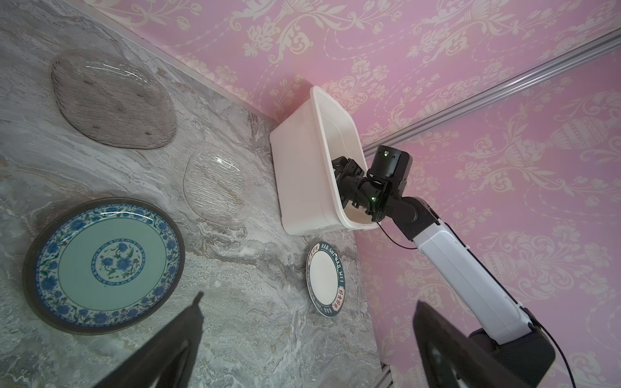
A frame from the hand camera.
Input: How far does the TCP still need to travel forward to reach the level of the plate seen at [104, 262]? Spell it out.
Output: one hundred forty-six millimetres
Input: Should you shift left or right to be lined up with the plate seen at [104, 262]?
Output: left
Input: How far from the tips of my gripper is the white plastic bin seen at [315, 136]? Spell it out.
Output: four hundred twenty-nine millimetres
